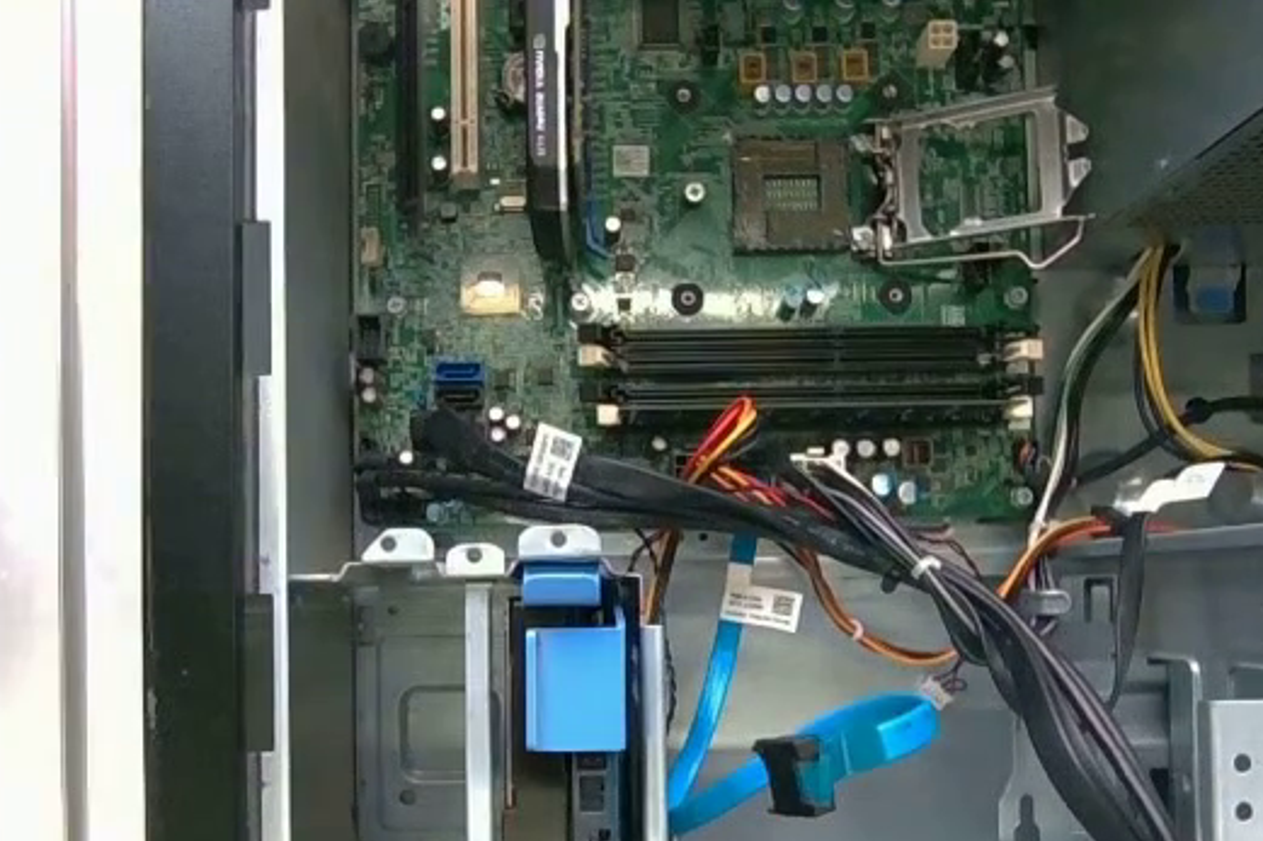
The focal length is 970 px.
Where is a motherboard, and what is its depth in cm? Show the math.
Location: (643, 192)
Edge pixels: (357, 247), (1019, 247)
Size in the image = 1019 - 357 = 662 px
Physical size ≈ 23.5 cm
Depth = focal length × physical size / size in the image = 970 × 23.5 / 662 = 34.4 cm
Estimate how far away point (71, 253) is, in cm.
37.0
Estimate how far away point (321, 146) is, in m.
0.306
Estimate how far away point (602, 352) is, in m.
0.331
